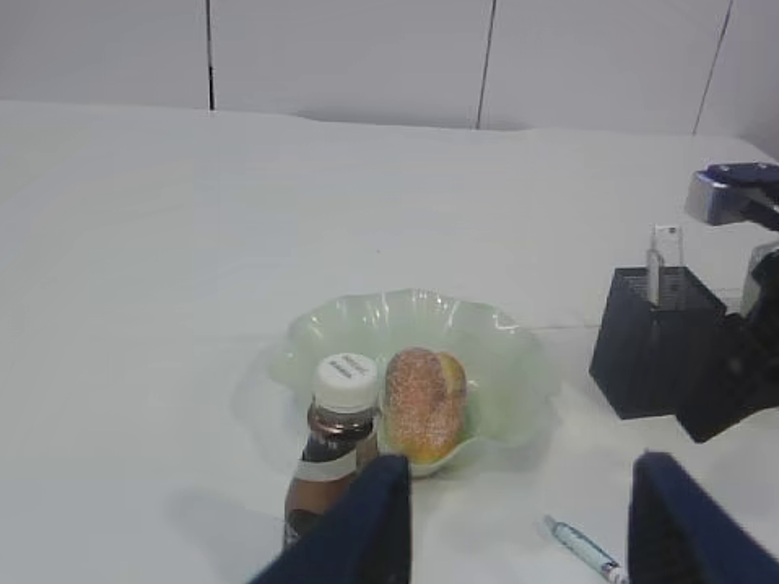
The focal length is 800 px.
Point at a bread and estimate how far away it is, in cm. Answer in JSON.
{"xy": [425, 400], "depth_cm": 57.2}
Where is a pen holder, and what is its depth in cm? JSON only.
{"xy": [648, 352], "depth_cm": 64.8}
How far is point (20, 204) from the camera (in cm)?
85.6
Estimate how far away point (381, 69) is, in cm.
120.9
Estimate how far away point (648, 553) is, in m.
0.106
